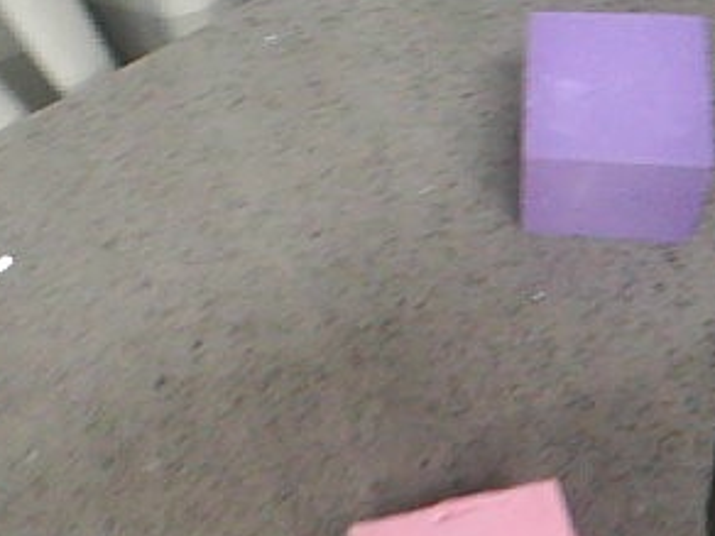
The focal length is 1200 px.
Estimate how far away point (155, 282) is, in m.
0.453
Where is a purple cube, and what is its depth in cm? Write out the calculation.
Pixel: (615, 133)
Opposite edges: (618, 13), (618, 236)
Span in the image = 236 - 13 = 223 px
Real span ≈ 7.9 cm
Depth = focal length × real span / span in the image = 1200 × 7.9 / 223 = 42.5 cm
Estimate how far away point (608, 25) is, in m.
0.411
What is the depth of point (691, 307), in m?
0.421
